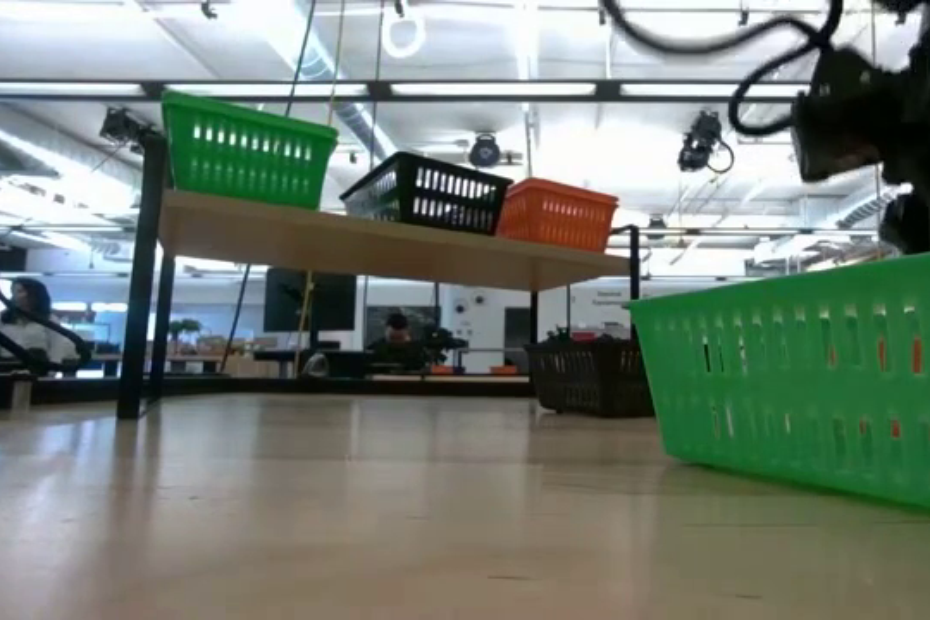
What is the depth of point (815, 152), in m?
0.302
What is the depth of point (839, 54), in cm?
27.9
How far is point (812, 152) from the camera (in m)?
0.296
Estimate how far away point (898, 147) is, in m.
0.314
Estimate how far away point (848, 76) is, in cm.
27.5
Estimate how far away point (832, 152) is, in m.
0.304
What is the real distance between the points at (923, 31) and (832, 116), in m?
0.077
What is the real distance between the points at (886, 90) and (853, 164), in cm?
5.2
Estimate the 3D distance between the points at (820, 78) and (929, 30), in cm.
6.9
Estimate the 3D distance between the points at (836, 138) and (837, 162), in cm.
3.0
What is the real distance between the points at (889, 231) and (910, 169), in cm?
8.6
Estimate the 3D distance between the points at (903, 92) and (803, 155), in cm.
5.2
